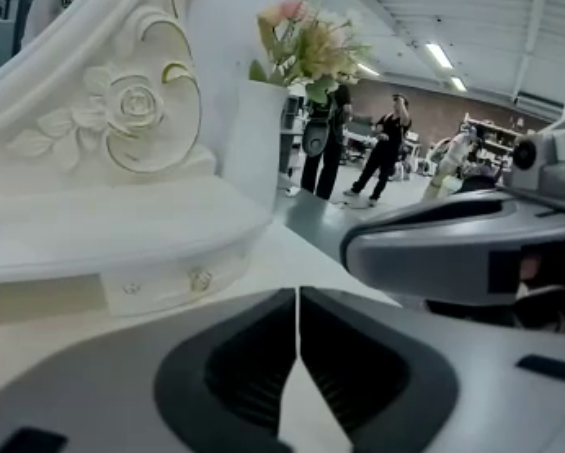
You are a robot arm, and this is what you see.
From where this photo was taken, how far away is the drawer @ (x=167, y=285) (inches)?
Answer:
~9.1 in
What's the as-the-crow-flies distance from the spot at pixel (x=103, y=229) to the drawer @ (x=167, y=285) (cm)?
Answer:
~7.8 cm
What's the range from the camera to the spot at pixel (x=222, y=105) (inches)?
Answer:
~12.8 in
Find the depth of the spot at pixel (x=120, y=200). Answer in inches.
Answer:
~9.6 in
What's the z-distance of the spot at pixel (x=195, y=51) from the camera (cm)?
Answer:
~26.0 cm
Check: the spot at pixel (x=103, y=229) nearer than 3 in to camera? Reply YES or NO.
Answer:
NO
